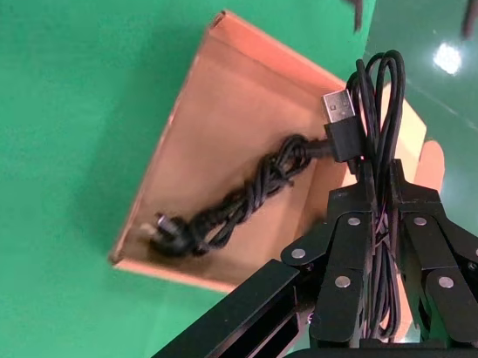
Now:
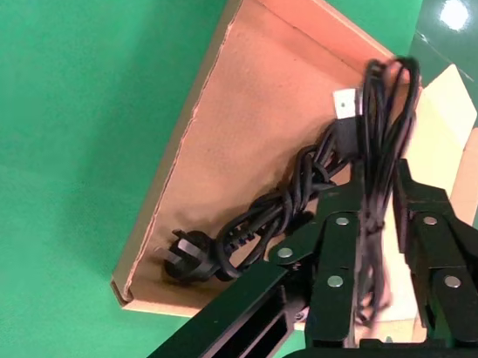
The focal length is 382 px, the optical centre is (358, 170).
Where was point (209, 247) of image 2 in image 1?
[184, 227]
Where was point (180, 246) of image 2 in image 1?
[160, 224]
